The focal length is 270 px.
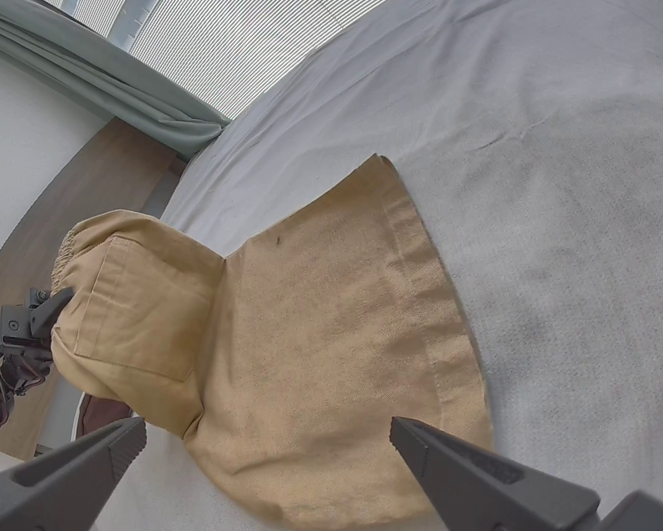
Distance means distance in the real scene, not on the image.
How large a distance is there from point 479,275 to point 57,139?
1508 millimetres

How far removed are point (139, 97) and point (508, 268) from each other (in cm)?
141.6

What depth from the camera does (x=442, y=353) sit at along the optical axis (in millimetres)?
142

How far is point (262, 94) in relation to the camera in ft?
3.32

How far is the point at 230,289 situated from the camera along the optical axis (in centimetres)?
28.8

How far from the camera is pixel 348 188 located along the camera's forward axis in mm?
239

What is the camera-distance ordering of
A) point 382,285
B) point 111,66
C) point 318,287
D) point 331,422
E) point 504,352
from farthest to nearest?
point 111,66 → point 318,287 → point 382,285 → point 331,422 → point 504,352

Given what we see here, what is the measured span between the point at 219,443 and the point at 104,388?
0.11 metres

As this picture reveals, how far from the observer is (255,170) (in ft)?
1.58

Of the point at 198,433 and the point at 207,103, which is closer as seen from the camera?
the point at 198,433

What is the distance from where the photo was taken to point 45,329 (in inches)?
6.13

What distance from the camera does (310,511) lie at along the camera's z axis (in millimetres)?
120

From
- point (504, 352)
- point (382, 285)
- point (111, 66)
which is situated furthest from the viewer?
point (111, 66)

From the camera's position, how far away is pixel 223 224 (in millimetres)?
443

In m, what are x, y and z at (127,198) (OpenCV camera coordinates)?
(-0.858, -0.312, 0.923)

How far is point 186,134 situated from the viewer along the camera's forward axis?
3.502ft

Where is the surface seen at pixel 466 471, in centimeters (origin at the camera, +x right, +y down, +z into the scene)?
(3.7, 5.0, 5.5)

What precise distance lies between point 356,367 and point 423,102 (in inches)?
10.90

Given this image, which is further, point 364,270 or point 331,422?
point 364,270

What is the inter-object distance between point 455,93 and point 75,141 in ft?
4.71

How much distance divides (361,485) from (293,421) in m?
0.06

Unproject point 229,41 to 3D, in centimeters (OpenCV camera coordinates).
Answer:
(-36.4, -95.2, 87.8)

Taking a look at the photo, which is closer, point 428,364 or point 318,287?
point 428,364
